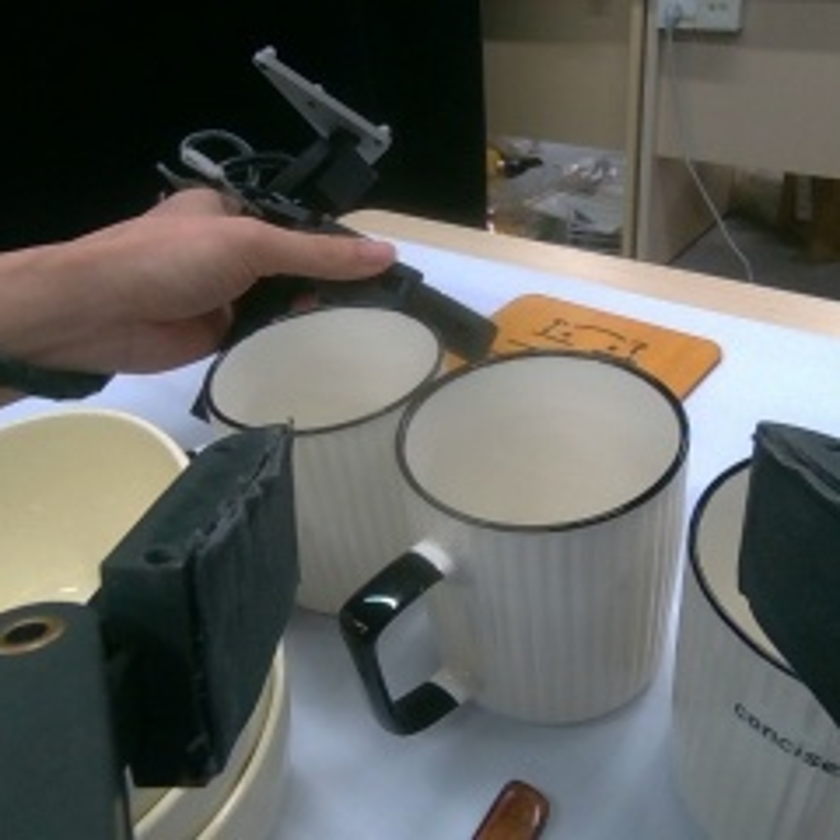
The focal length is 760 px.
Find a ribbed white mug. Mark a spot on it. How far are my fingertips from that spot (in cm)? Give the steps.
Where the fingertips would meet: pixel (510, 479), depth: about 11.2 cm
Ribbed white mug: pixel (540, 446), depth: about 27.4 cm
Ahead = object depth - fingertip depth = 27.4 - 11.2 = 16.2 cm
Right of the fingertips: about 2.4 cm
Down from the fingertips: about 0.0 cm
Total distance = sqrt(ahead^2 + right^2 + down^2) = sqrt(16.2^2 + 2.4^2 + 0.0^2) = 16.4 cm
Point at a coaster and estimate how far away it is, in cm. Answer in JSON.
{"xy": [540, 323], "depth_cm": 46.7}
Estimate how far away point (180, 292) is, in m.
0.299
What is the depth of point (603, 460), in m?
0.265
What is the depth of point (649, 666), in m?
0.251
